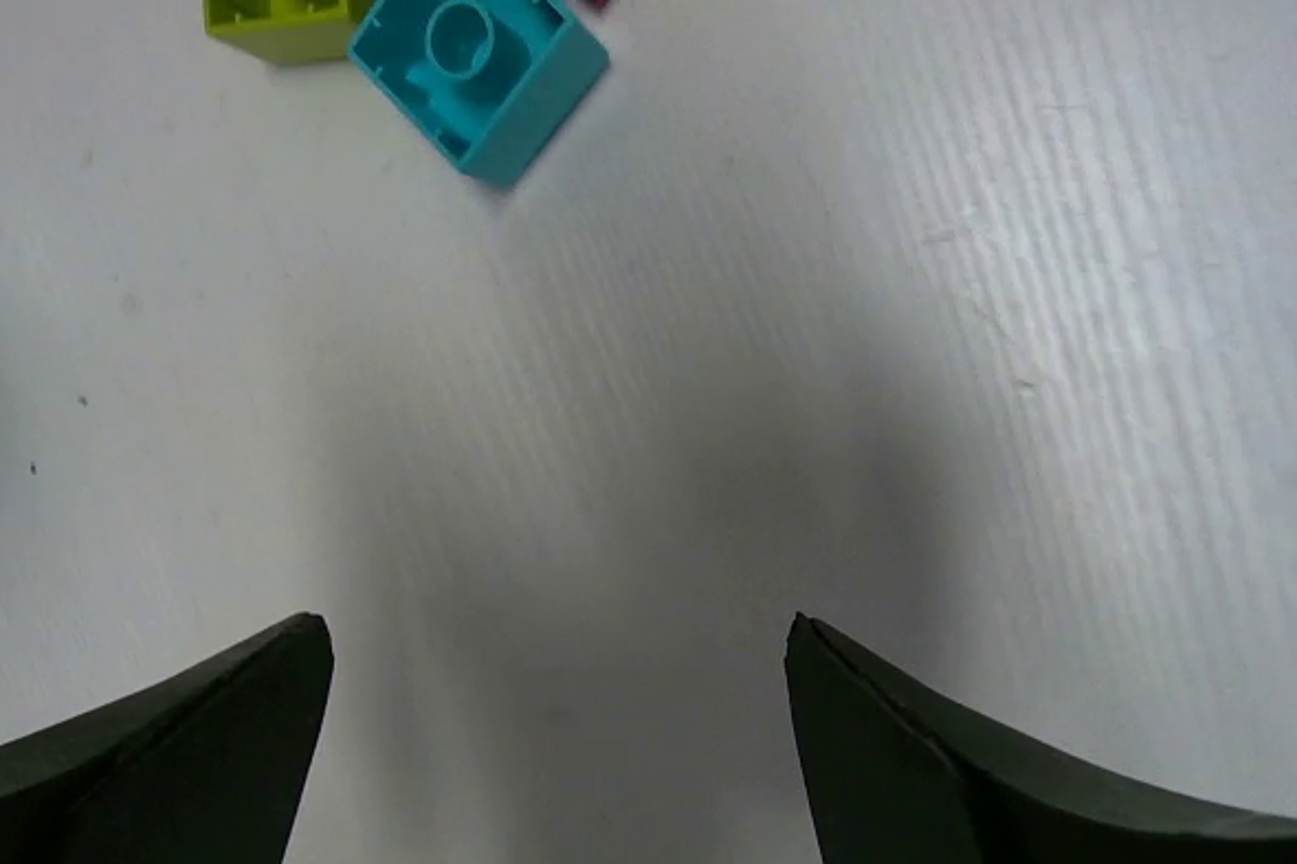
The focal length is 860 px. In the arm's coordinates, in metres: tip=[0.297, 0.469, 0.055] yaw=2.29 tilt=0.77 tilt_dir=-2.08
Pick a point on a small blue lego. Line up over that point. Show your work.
Small blue lego: at (489, 75)
Where the gripper would land: (612, 594)
Offset right in the image: about -0.018 m
Offset up in the image: about 0.097 m
Image right, in the arm's axes = (cos(yaw), sin(yaw)) = (cos(2.29), sin(2.29)) = (-0.659, 0.752)
Image up, in the arm's axes = (-sin(yaw), cos(yaw)) = (-0.752, -0.659)
Move = offset right * image right + offset up * image up = -0.018 * (-0.659, 0.752) + 0.097 * (-0.752, -0.659) = (-0.061, -0.077) m
Target = tip + move = (0.297, 0.469) + (-0.061, -0.077) = (0.236, 0.392) m
Length of the move = sqrt((-0.061)^2 + (-0.077)^2) = 0.098 m
Already lined up (within 0.02 m)? 0.098 >= 0.02, so no
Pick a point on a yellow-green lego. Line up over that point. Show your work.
Yellow-green lego: at (282, 31)
Where the gripper would land: (612, 594)
Offset right in the image: about -0.059 m
Offset up in the image: about 0.107 m
Image right, in the arm's axes = (cos(yaw), sin(yaw)) = (cos(2.29), sin(2.29)) = (-0.659, 0.752)
Image up, in the arm's axes = (-sin(yaw), cos(yaw)) = (-0.752, -0.659)
Move = offset right * image right + offset up * image up = -0.059 * (-0.659, 0.752) + 0.107 * (-0.752, -0.659) = (-0.042, -0.115) m
Target = tip + move = (0.297, 0.469) + (-0.042, -0.115) = (0.255, 0.354) m
Length of the move = sqrt((-0.042)^2 + (-0.115)^2) = 0.122 m
Already lined up (within 0.02 m)? 0.122 >= 0.02, so no
